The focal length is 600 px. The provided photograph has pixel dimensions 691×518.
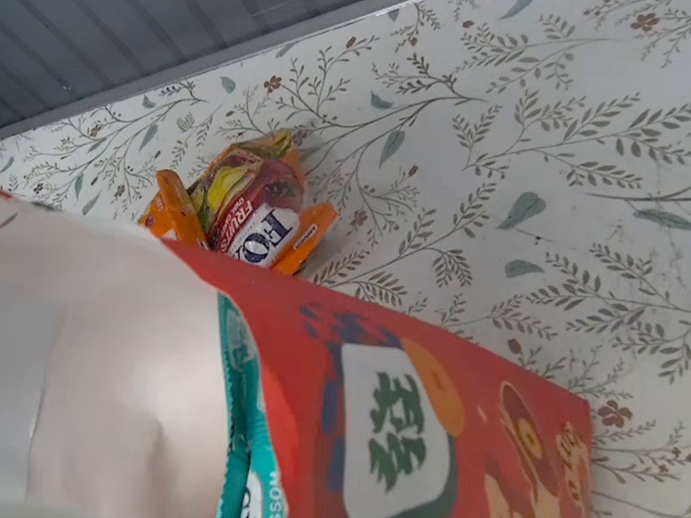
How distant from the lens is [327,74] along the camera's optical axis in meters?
0.542

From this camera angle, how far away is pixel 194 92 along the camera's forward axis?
619 mm

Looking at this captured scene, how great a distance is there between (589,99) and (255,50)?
32.4 cm

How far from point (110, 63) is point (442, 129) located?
44.1cm

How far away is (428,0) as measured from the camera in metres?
0.525

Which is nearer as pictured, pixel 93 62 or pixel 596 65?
pixel 596 65

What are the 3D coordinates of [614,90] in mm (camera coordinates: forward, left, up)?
(414, -172, 101)

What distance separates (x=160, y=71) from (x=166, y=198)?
0.241 metres

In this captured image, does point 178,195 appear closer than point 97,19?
Yes

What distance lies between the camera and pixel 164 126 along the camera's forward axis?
617mm

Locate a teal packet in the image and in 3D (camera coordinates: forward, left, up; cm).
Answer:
(241,496), at (16.6, 3.1, -6.5)

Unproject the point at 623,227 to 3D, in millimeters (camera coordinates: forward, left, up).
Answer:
(371, -162, 16)

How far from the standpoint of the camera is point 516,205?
40.7 centimetres

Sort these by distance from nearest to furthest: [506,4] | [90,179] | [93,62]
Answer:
1. [506,4]
2. [90,179]
3. [93,62]

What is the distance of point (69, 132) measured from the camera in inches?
27.27

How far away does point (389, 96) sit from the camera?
0.497 metres

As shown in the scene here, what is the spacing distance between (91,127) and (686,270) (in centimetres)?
60.2

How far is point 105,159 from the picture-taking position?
0.640 meters
